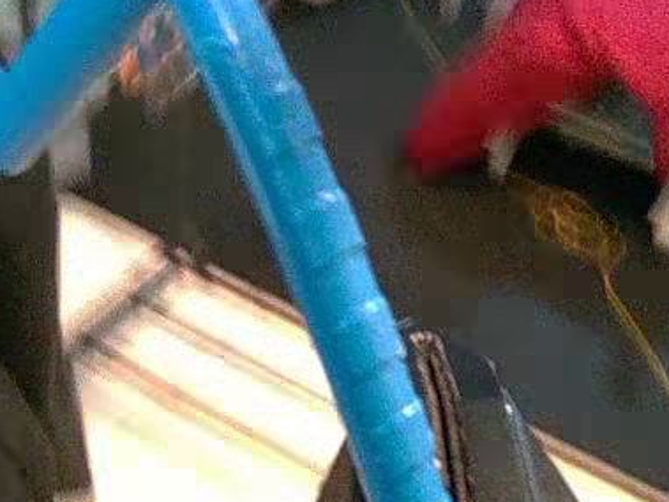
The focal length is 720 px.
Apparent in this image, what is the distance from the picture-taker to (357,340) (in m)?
0.060

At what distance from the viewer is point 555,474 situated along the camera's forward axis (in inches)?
3.12

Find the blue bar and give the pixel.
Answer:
[330, 289]

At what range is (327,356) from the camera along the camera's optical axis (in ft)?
0.203

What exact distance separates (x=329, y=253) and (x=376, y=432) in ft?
0.051

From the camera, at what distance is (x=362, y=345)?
0.060 meters

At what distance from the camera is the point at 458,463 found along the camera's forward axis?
0.243 ft

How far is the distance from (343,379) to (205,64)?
0.097ft

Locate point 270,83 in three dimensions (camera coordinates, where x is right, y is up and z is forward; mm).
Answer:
(-5, 14, 62)

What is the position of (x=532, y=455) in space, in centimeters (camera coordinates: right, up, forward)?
(2.2, -2.3, 7.8)

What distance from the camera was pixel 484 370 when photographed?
0.086 m

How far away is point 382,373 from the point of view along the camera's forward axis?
61 millimetres

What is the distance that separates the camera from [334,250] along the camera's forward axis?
60mm
